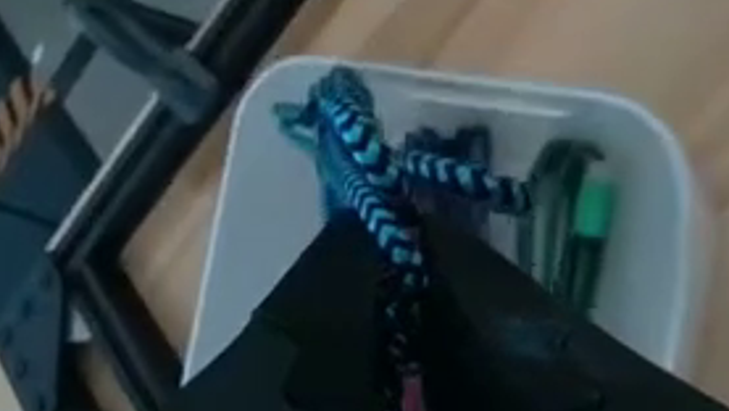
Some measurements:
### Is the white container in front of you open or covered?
It is open at the top, with items visible inside.

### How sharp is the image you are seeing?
The image is rather blurry, with little fine detail.

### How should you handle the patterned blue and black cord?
Grip it firmly and lift slowly

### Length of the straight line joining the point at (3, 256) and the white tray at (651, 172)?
1.784 metres

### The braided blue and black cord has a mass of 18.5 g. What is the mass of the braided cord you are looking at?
18.5 g

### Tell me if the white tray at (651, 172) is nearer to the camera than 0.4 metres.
yes

